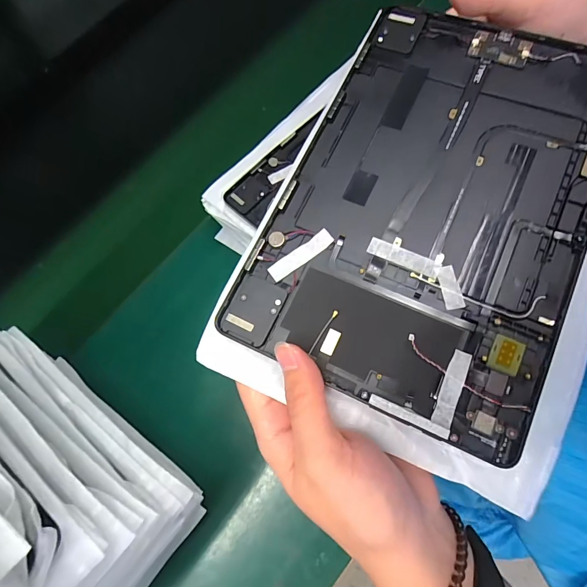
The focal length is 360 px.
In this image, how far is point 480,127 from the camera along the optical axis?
219 millimetres

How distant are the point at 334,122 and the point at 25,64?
0.942m

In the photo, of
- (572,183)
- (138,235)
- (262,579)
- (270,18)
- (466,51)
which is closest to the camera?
(572,183)

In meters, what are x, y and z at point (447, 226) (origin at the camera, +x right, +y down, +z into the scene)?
(0.090, -0.038, 0.204)

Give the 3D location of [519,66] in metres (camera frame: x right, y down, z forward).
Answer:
(0.146, -0.146, 0.227)

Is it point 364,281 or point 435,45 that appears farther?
point 435,45

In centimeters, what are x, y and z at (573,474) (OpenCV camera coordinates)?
(16.7, 10.8, 20.3)

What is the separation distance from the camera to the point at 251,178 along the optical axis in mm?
359

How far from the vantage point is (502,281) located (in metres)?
0.191

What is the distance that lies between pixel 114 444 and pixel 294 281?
173 millimetres

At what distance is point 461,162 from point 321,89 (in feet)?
0.775

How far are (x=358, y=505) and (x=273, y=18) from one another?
2.832 ft

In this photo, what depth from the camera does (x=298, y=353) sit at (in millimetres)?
177

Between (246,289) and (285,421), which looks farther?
(246,289)

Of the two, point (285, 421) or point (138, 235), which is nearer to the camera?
point (285, 421)

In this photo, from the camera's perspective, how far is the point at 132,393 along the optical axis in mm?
380

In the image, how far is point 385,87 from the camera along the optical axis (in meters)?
0.239

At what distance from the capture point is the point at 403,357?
0.614ft

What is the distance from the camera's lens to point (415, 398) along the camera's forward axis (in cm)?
17.9

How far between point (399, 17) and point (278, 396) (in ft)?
0.864

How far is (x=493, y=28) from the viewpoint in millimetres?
234

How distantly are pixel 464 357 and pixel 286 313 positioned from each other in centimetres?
9.7

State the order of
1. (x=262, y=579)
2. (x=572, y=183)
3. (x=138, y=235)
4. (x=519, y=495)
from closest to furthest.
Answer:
(x=519, y=495)
(x=572, y=183)
(x=262, y=579)
(x=138, y=235)
